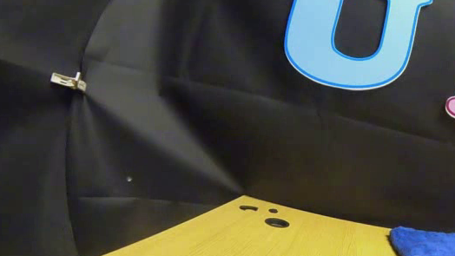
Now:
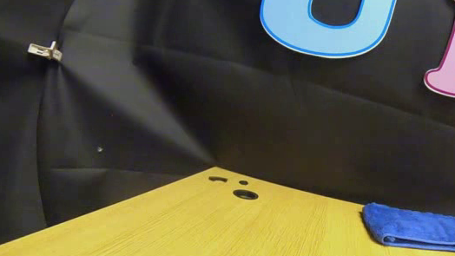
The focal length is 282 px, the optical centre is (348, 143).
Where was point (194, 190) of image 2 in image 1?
[226, 219]
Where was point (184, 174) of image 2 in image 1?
[214, 203]
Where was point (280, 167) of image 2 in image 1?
[309, 194]
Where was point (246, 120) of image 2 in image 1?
[274, 150]
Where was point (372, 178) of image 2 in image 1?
[399, 203]
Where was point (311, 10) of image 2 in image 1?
[334, 43]
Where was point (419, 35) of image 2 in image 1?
[439, 62]
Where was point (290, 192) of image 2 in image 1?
[319, 219]
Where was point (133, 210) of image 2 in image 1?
[171, 241]
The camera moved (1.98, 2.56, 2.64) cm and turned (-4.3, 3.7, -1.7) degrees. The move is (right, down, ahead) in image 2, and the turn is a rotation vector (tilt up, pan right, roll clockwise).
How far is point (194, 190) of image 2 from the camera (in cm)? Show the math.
In image 1: (226, 219)
Lens distortion: too large to triangulate
Depth ≈ 51.4 cm
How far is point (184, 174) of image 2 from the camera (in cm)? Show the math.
In image 1: (214, 203)
Lens distortion: too large to triangulate
Depth ≈ 65.8 cm
